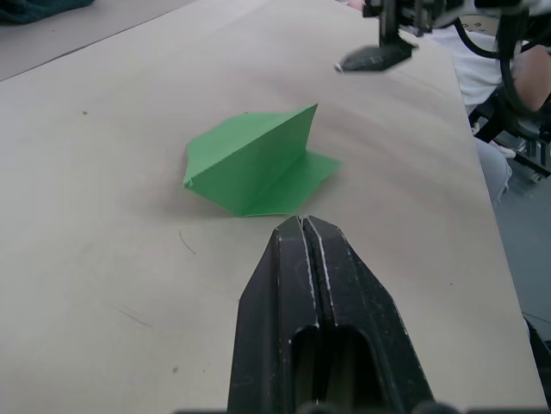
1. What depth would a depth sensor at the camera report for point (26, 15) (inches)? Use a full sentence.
The z-distance from the camera to point (26, 15) is 11.3 inches.
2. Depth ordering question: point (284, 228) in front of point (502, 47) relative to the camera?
Yes
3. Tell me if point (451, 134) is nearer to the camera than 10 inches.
No
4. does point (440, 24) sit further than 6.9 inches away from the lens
Yes
